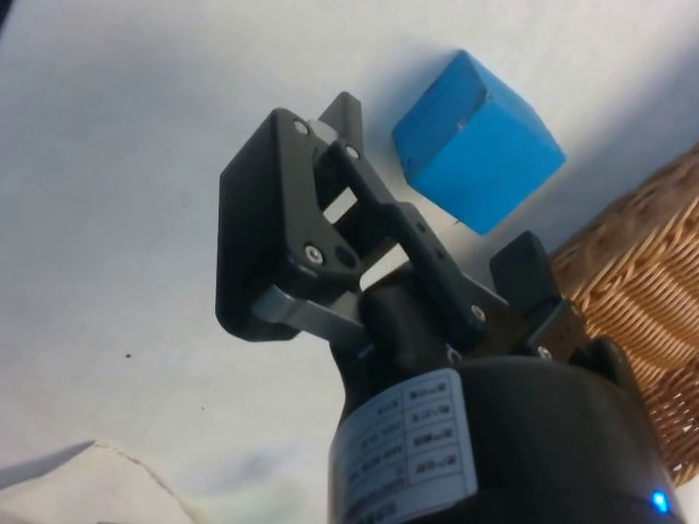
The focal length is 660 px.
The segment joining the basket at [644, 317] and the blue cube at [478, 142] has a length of 191 millimetres.
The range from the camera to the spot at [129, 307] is 377 millimetres.
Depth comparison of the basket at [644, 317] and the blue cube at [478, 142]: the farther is the basket.
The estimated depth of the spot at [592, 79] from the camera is 315 millimetres.
